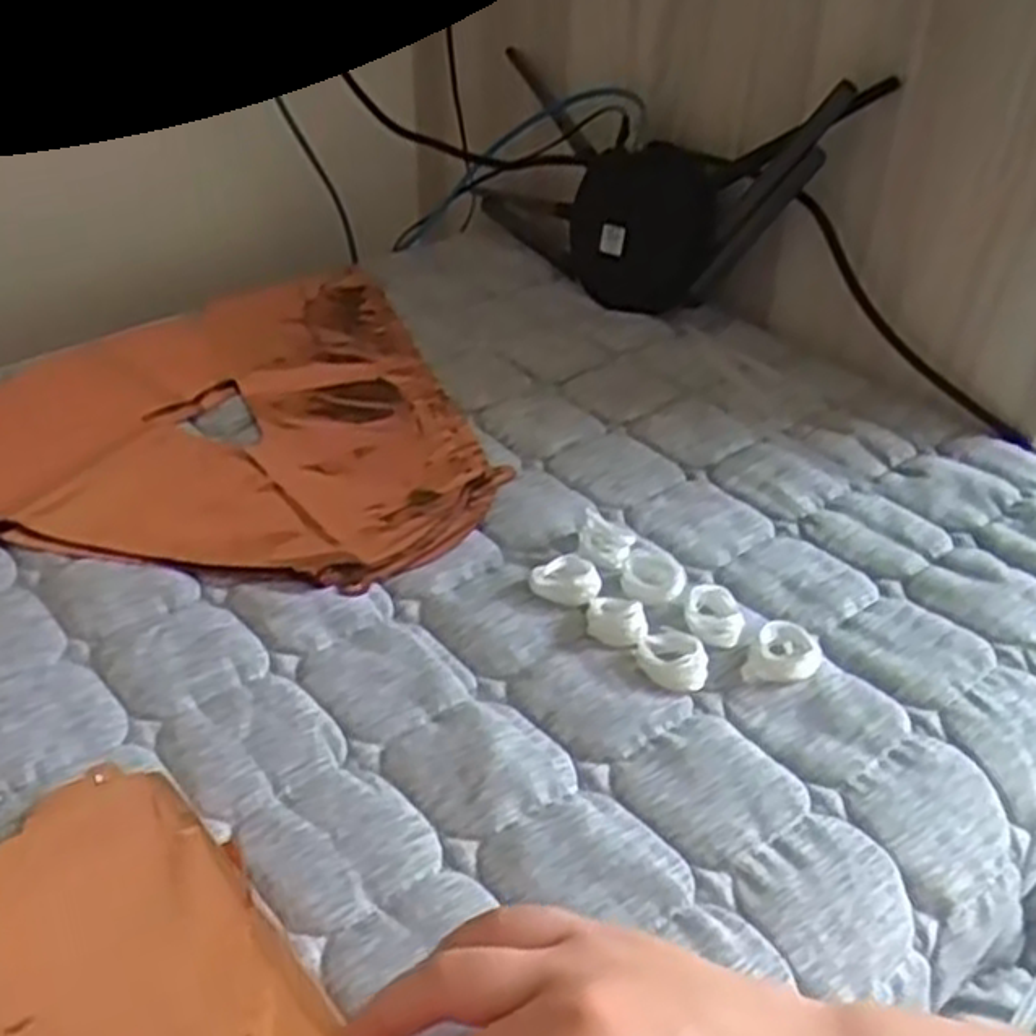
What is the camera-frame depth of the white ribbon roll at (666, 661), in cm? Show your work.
Edge pixels: (635, 661), (708, 661)
Real size across the line of sight ≈ 3.2 cm
Size in the image = 708 - 635 = 73 px
Focal length ≈ 1100 px
Depth = focal length × real size / size in the image = 1100 × 3.2 / 73 = 48.2 cm
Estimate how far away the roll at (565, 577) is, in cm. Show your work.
Edge pixels: (528, 580), (601, 580)
Real size across the line of sight ≈ 3.5 cm
Size in the image = 601 - 528 = 73 px
Depth = focal length × real size / size in the image = 1100 × 3.5 / 73 = 52.7 cm
